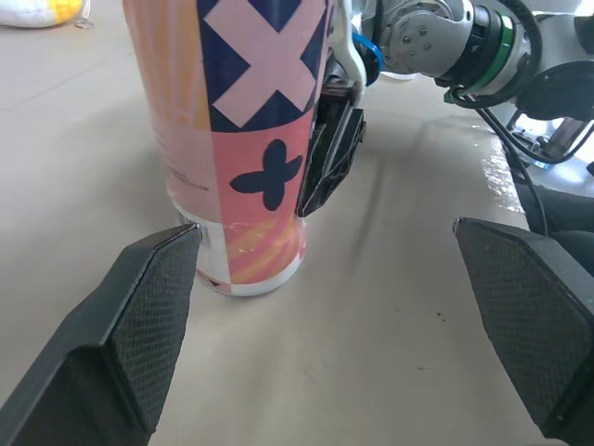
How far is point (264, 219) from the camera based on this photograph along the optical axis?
0.147 m

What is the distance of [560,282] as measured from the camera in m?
0.063

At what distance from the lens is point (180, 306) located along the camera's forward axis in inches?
3.27

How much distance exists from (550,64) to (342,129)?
0.194 m

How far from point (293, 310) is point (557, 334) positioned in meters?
0.134

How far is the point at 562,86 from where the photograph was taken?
0.894 feet

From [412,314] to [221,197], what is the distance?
12.3 cm

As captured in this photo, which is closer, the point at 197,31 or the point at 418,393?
the point at 197,31

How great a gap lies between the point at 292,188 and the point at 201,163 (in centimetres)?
3.9

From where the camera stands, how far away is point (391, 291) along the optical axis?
205 mm

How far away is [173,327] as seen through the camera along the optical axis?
0.255ft

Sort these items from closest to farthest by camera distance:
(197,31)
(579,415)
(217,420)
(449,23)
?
(579,415), (197,31), (217,420), (449,23)

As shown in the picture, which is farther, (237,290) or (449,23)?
(449,23)

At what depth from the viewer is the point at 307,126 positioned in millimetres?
131

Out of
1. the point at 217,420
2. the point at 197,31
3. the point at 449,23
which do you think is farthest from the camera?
the point at 449,23

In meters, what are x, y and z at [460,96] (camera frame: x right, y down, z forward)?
(0.140, -0.109, 0.311)

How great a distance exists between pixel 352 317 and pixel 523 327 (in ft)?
0.396

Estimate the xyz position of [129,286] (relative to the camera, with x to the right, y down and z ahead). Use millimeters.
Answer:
(-30, 11, 64)

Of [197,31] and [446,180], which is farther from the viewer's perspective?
[446,180]

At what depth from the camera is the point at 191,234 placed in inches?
3.73

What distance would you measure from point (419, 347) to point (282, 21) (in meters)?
0.156

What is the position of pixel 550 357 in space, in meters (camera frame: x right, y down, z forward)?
(0.045, 0.024, 0.064)

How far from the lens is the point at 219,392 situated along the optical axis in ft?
0.489
